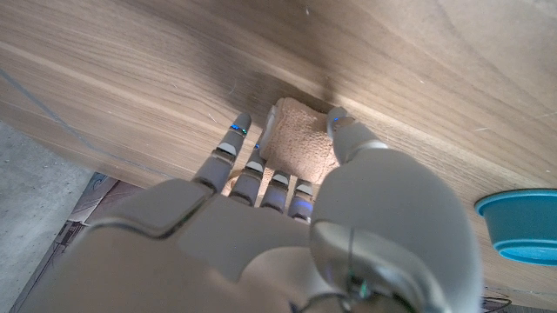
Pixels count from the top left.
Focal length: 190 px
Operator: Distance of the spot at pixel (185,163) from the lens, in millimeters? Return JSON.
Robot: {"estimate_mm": 357}
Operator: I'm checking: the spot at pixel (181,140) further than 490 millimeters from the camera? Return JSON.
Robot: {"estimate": false}
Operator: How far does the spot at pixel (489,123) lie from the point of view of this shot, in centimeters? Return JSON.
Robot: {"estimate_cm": 13.6}
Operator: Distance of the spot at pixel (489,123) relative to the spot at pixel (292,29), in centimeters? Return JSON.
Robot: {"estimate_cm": 14.9}
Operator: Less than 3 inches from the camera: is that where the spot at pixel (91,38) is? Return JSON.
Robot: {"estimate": false}
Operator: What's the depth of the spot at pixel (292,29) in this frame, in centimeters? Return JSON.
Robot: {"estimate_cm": 11.9}
